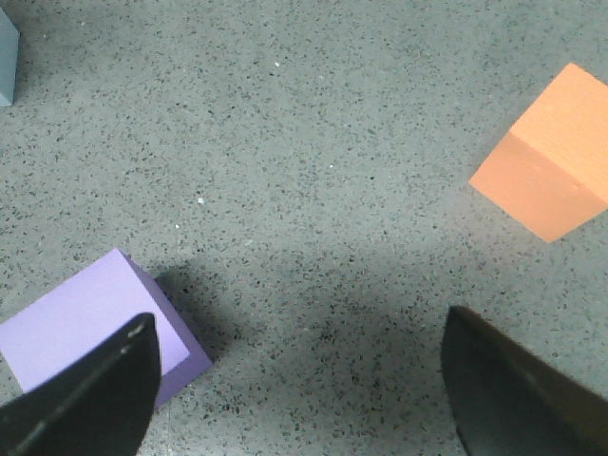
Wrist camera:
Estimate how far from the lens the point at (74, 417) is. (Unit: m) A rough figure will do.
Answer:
0.08 m
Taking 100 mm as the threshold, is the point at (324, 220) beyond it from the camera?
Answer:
yes
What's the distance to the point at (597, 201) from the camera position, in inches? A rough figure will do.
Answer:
9 in
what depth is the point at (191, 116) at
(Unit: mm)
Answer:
307 mm
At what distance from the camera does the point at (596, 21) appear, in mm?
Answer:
346 mm
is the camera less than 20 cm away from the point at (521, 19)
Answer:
no
